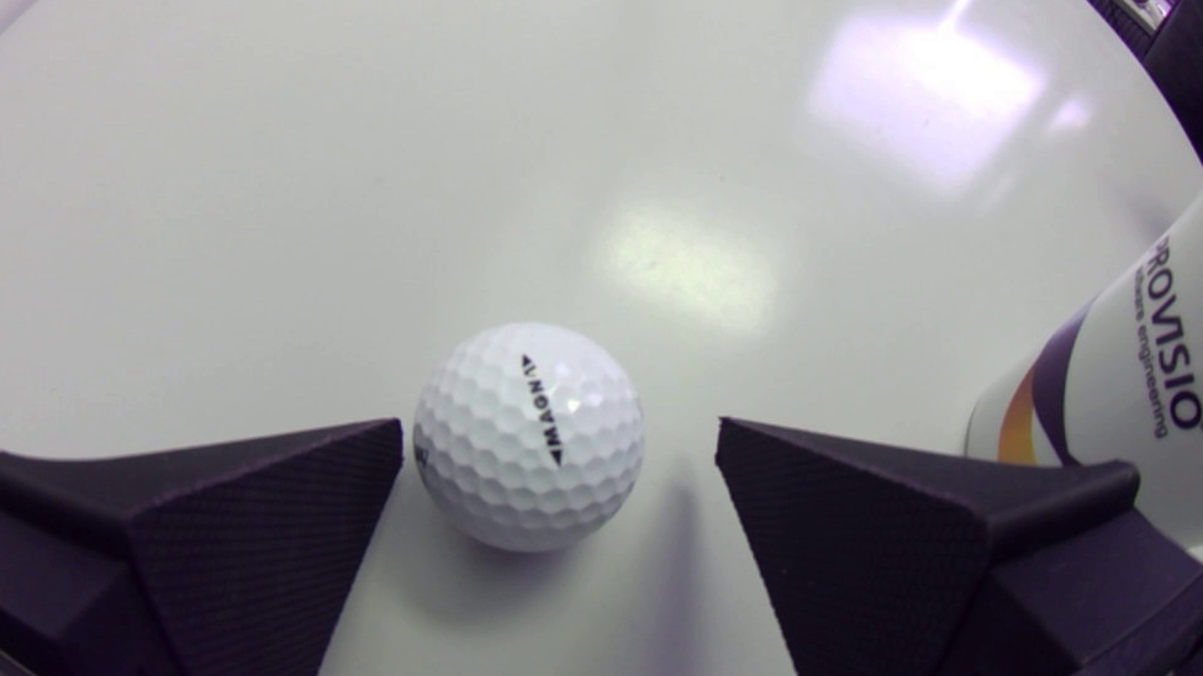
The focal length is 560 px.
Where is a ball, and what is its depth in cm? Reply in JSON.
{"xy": [529, 436], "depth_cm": 8.5}
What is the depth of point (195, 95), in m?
0.17
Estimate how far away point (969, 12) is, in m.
0.27
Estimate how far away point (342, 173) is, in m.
0.16
